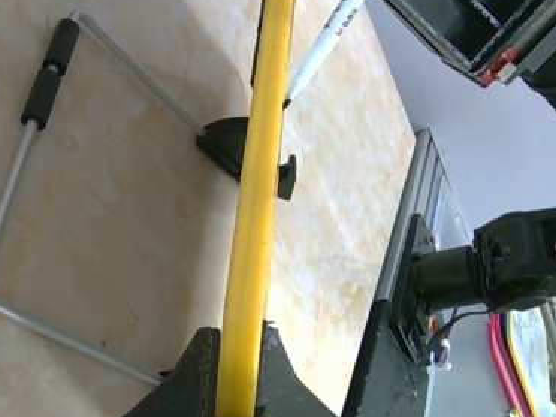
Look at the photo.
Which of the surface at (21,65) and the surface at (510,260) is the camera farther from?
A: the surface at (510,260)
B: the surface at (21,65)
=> A
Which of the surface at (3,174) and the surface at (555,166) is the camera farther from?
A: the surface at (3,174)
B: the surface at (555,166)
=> B
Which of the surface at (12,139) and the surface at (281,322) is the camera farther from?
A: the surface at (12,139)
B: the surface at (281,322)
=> B
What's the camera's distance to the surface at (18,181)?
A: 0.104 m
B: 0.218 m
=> B
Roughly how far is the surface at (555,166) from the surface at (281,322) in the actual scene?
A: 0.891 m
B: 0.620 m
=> B
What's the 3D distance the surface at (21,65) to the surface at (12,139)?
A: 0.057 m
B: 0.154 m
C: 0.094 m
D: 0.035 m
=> D
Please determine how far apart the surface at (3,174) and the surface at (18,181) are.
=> 0.006 m.
